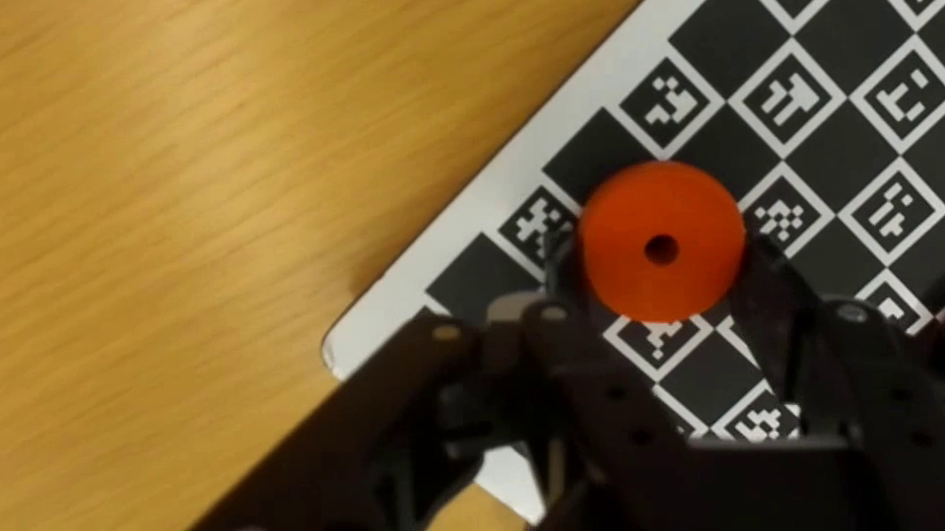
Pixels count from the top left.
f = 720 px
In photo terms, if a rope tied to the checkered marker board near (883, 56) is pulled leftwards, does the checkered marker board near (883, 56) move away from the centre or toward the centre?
Toward the centre
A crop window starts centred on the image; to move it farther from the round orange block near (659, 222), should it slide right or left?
Left
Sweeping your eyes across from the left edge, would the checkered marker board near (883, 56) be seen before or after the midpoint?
After
